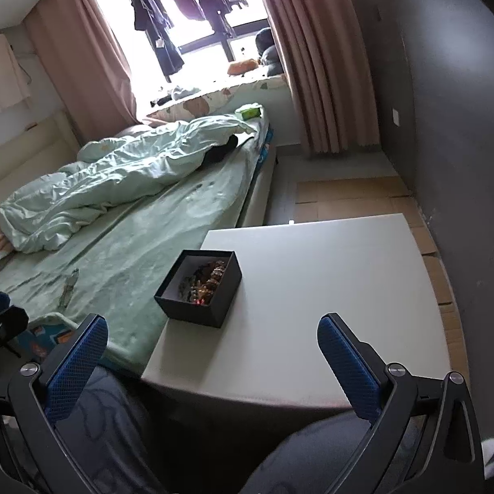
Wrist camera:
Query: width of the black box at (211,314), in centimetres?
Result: Best guess: 11.9 centimetres.
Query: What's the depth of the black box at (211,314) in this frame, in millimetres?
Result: The black box at (211,314) sits about 347 millimetres away.
